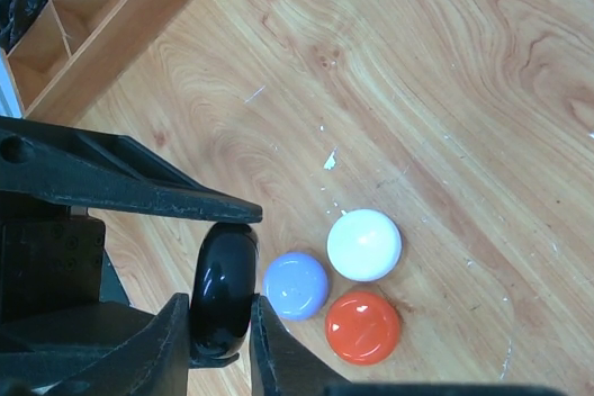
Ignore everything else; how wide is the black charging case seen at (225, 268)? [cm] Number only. 1.9
